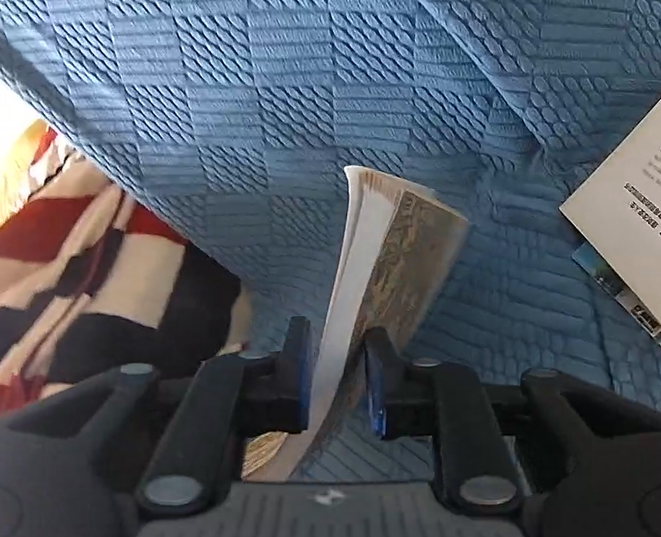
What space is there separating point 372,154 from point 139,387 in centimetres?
37.7

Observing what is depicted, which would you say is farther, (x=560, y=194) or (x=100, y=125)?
(x=100, y=125)

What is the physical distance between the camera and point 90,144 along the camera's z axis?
46.8cm

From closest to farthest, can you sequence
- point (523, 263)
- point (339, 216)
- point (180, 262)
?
point (523, 263) < point (339, 216) < point (180, 262)

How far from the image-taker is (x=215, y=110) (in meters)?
0.421

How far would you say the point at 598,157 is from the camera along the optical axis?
344 millimetres

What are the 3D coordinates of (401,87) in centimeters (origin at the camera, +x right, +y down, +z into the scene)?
(5.3, -13.2, 37.6)

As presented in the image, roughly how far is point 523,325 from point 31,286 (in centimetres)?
56.7

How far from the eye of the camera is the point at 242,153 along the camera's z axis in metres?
0.457

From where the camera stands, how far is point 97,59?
1.319 feet

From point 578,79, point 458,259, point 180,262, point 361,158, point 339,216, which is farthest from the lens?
point 180,262

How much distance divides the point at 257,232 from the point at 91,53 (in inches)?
9.28

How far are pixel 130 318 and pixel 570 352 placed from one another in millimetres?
407

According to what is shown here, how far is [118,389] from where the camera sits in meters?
0.083

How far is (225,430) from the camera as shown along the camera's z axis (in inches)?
2.87

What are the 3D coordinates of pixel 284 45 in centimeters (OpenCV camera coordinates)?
(-3.4, -16.2, 36.4)

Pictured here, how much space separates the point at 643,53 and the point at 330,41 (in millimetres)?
222

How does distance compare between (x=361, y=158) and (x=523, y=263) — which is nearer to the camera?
(x=523, y=263)

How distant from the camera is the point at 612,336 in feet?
0.905

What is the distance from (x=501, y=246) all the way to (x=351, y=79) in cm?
16.5

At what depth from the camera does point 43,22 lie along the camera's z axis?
1.244 ft

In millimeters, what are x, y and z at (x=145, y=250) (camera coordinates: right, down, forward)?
(-203, -17, 562)

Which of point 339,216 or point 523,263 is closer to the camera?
point 523,263
